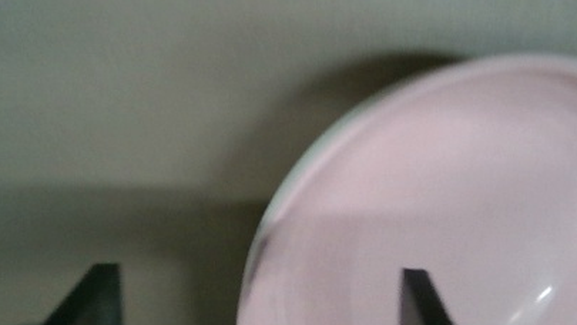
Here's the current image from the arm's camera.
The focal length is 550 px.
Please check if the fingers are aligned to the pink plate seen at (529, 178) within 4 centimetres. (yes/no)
no
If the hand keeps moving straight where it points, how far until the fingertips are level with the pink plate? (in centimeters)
6.3
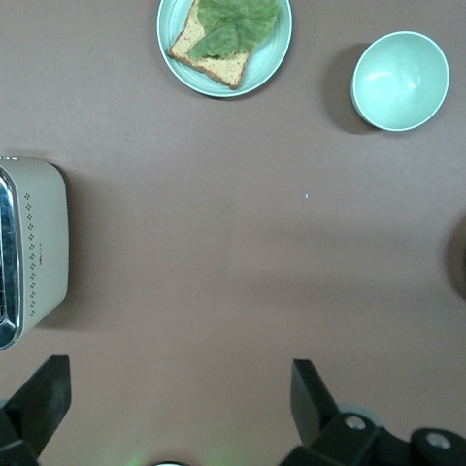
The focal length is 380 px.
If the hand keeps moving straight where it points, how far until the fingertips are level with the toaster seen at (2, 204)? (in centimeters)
29.2
